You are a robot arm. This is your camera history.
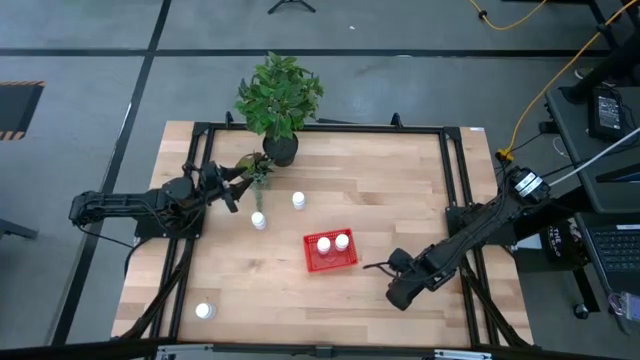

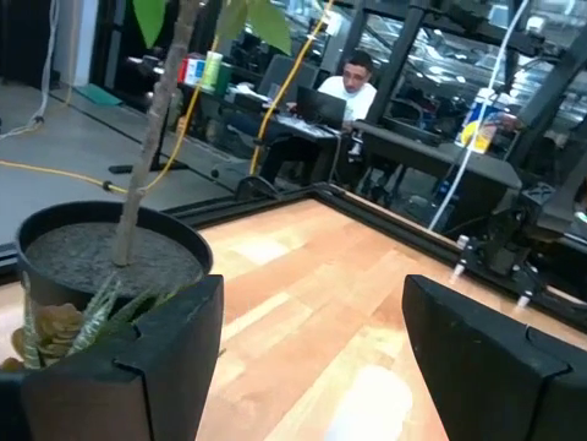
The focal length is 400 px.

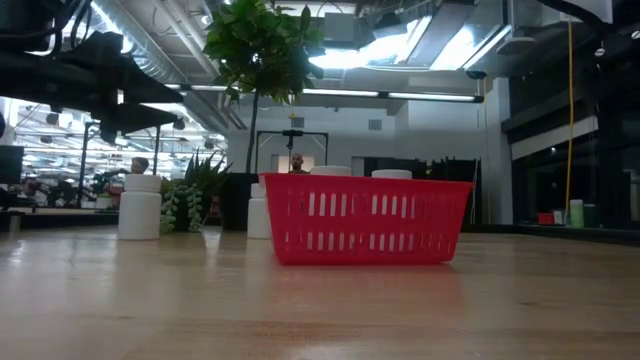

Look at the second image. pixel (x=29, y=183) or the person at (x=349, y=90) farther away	the person at (x=349, y=90)
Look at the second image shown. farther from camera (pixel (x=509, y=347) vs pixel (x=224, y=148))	pixel (x=224, y=148)
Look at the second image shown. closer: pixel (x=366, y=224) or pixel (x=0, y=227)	pixel (x=366, y=224)
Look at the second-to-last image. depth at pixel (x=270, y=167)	2.2 metres
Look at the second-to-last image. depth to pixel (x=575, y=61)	0.9 metres
